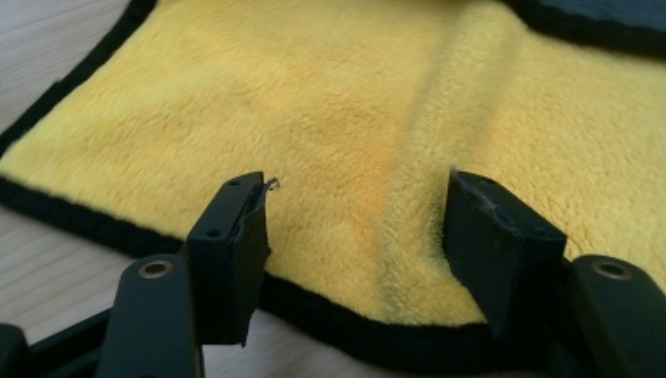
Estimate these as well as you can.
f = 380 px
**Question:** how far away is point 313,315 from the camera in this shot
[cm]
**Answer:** Somewhere near 10.3 cm.

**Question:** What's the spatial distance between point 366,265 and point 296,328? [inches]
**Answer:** Approximately 1.1 in.

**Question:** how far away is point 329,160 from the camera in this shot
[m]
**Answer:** I'd estimate 0.110 m.

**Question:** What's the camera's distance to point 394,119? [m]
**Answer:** 0.120 m from the camera.

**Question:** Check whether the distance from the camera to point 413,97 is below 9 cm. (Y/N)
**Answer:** N.

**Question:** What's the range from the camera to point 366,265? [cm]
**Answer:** Depth: 9.3 cm.

